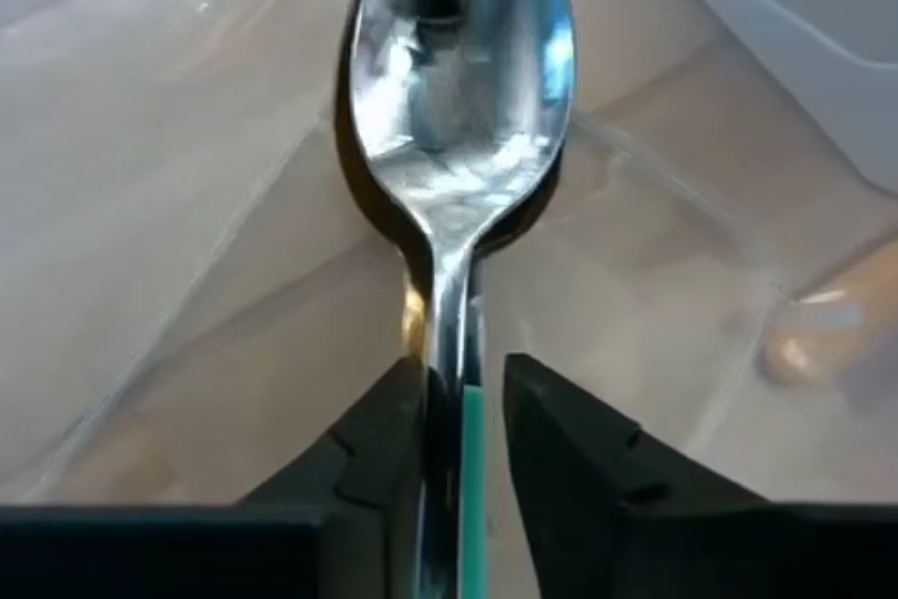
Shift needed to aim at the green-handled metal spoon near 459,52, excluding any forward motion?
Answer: left by 0.001 m, up by 0.057 m
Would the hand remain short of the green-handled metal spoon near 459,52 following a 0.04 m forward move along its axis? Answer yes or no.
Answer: no
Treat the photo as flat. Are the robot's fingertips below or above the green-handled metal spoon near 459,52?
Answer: below
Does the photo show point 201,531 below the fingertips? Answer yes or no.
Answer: yes
